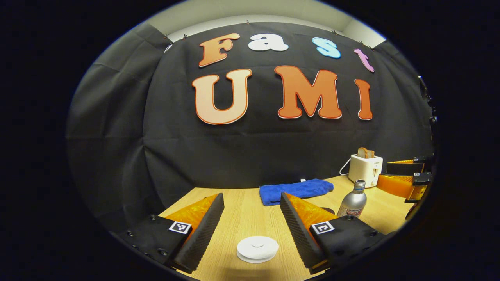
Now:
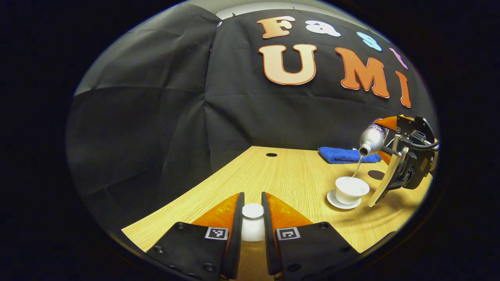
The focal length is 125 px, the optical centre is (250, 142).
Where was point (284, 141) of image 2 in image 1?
[223, 182]
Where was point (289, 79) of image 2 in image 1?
[220, 117]
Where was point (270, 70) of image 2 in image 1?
[201, 108]
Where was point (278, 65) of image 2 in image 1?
[209, 101]
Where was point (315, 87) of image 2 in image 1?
[249, 123]
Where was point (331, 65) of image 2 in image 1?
[267, 92]
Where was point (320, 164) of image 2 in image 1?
[255, 209]
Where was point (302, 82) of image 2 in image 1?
[233, 120]
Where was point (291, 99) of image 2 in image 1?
[223, 140]
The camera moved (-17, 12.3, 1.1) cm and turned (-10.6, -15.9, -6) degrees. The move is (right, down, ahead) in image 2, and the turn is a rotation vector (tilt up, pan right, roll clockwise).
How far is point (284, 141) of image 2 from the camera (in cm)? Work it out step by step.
Same point in image 1: (223, 182)
Lens distortion: too large to triangulate
Depth by eye: about 68.3 cm
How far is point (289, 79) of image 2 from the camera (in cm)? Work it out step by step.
Same point in image 1: (220, 117)
Lens distortion: too large to triangulate
Depth by eye: about 56.0 cm
